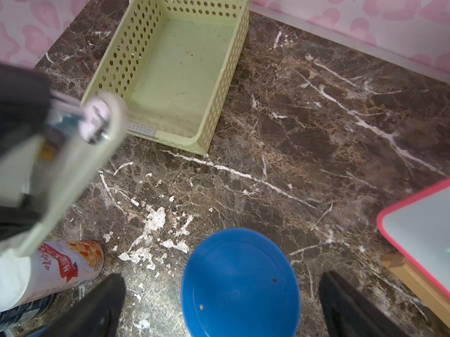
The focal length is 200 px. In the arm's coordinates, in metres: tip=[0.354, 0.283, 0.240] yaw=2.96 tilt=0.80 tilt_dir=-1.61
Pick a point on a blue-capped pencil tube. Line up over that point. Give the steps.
Blue-capped pencil tube: pixel (241, 289)
Going straight down, the gripper lands at: (226, 277)
Gap right in the image ≈ 0.008 m
Gap up in the image ≈ -0.006 m
Image right, in the arm's axes = (cos(yaw), sin(yaw)) = (cos(2.96), sin(2.96)) = (-0.984, 0.181)
Image up, in the arm's axes = (-sin(yaw), cos(yaw)) = (-0.181, -0.984)
Move = gap right * image right + gap up * image up = 0.008 * (-0.984, 0.181) + (-0.006) * (-0.181, -0.984) = (-0.007, 0.007) m
Target = tip + move = (0.354, 0.283) + (-0.007, 0.007) = (0.347, 0.290) m
Length of the move = sqrt((-0.007)^2 + 0.007^2) = 0.010 m
Already lined up (within 0.02 m)? 0.010 < 0.02, so yes
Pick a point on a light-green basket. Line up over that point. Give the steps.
Light-green basket: pixel (183, 77)
Going straight down, the gripper lands at: (226, 277)
Gap right in the image ≈ -0.109 m
Gap up in the image ≈ 0.315 m
Image right, in the arm's axes = (cos(yaw), sin(yaw)) = (cos(2.96), sin(2.96)) = (-0.984, 0.181)
Image up, in the arm's axes = (-sin(yaw), cos(yaw)) = (-0.181, -0.984)
Move = gap right * image right + gap up * image up = -0.109 * (-0.984, 0.181) + 0.315 * (-0.181, -0.984) = (0.050, -0.330) m
Target = tip + move = (0.354, 0.283) + (0.050, -0.330) = (0.404, -0.047) m
Length of the move = sqrt(0.050^2 + (-0.330)^2) = 0.334 m
Already lined up (within 0.02 m)? 0.334 >= 0.02, so no
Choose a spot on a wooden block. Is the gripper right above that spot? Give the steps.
Wooden block: pixel (420, 289)
Going straight down, the gripper lands at: (226, 277)
Gap right in the image ≈ 0.195 m
Gap up in the image ≈ -0.024 m
Image right, in the arm's axes = (cos(yaw), sin(yaw)) = (cos(2.96), sin(2.96)) = (-0.984, 0.181)
Image up, in the arm's axes = (-sin(yaw), cos(yaw)) = (-0.181, -0.984)
Move = gap right * image right + gap up * image up = 0.195 * (-0.984, 0.181) + (-0.024) * (-0.181, -0.984) = (-0.188, 0.059) m
Target = tip + move = (0.354, 0.283) + (-0.188, 0.059) = (0.166, 0.342) m
Length of the move = sqrt((-0.188)^2 + 0.059^2) = 0.197 m
Lined up (within 0.02 m)? 0.197 >= 0.02, so no
